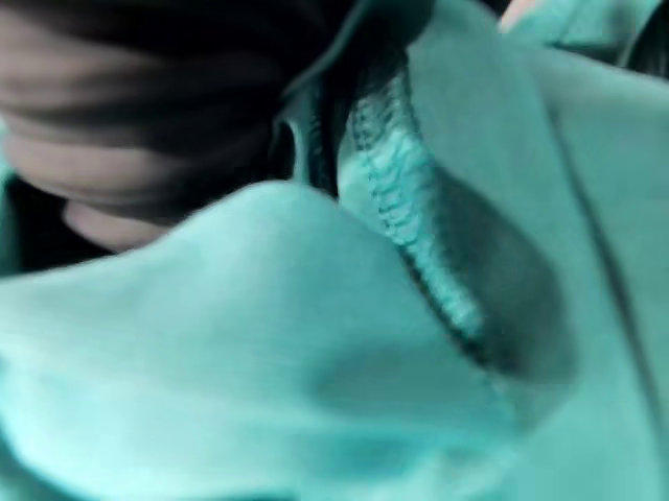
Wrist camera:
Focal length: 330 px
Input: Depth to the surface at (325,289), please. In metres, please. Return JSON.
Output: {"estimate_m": 0.054}
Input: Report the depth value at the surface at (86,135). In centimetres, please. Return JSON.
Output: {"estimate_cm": 6.9}
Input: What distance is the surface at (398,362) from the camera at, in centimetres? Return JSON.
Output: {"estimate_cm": 5.7}
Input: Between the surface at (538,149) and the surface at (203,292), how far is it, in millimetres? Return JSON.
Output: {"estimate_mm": 69}
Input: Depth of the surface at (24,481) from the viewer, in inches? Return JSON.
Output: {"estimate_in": 2.3}
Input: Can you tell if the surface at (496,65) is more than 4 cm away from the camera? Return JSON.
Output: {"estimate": true}
